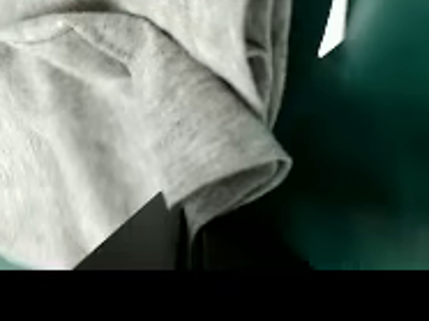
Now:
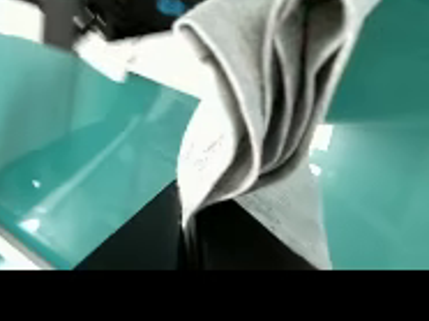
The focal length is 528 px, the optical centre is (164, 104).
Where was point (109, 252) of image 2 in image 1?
on the gripper
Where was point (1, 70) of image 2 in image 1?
out of view
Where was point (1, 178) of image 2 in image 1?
out of view
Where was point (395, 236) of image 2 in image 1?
out of view
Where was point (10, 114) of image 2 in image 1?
out of view
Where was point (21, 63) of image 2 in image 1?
out of view
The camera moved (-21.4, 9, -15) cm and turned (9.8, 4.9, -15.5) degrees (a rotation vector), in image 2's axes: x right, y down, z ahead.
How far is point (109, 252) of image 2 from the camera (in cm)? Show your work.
Same point in image 1: it moves with the camera, so can't triangulate
Estimated depth ≈ 13.5 cm
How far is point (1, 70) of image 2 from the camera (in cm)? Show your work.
Same point in image 1: out of view, so can't triangulate
Estimated depth ≈ 66.0 cm
